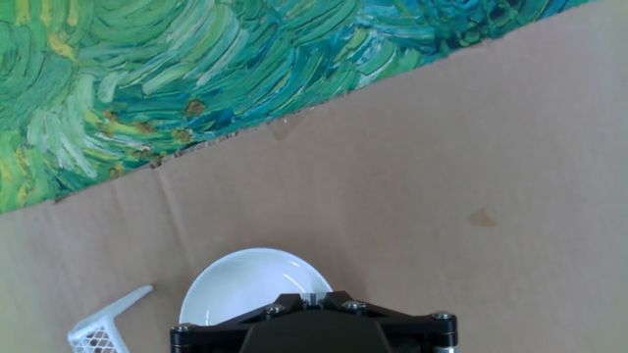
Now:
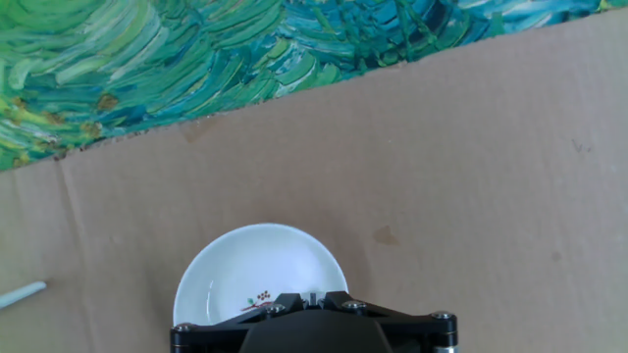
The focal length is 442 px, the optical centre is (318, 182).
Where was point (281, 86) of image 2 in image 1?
[362, 76]
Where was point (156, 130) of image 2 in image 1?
[246, 131]
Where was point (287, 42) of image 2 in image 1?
[366, 32]
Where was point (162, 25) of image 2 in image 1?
[241, 27]
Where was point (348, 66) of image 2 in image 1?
[430, 49]
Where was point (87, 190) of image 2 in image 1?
[185, 195]
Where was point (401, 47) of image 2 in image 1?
[483, 25]
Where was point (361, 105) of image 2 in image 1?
[446, 87]
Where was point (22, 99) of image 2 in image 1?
[112, 112]
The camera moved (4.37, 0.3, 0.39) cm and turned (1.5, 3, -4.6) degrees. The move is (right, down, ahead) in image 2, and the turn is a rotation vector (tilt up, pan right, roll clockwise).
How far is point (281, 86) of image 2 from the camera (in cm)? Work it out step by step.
In image 1: (362, 76)
Lens distortion: small
Without the rotation = (362, 76) rotated by (-1.5, -3, 4.6) degrees = (346, 91)
Parallax in x = 346 - 281 = 65 px
Pixels from centre = 346 - 318 = 28 px
Depth = (focal length * move right - pixels from centre * move ahead) / parallax = (442 * 4.37 - 28 * 0.39) / 65 = (1931.54 - 10.92) / 65 = 1920.62 / 65 = 29.5 cm
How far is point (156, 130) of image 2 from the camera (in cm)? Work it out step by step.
In image 1: (246, 131)
Lens distortion: small
Without the rotation = (246, 131) rotated by (-1.5, -3, 4.6) degrees = (226, 136)
Parallax in x = 226 - 156 = 70 px
Pixels from centre = 226 - 318 = -92 px
Depth = (focal length * move right - pixels from centre * move ahead) / parallax = (442 * 4.37 - (-92) * 0.39) / 70 = (1931.54 - (-35.88)) / 70 = 1967.42 / 70 = 28.1 cm
